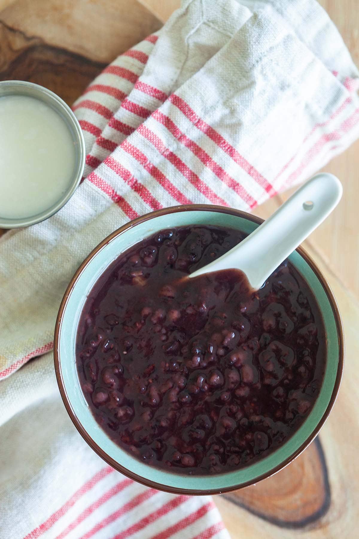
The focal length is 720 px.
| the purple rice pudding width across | 12.4 centimetres |
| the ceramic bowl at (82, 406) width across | 14.4 centimetres |
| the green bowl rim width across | 14.4 centimetres |
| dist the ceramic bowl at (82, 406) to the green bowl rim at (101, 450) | 2.4 centimetres |
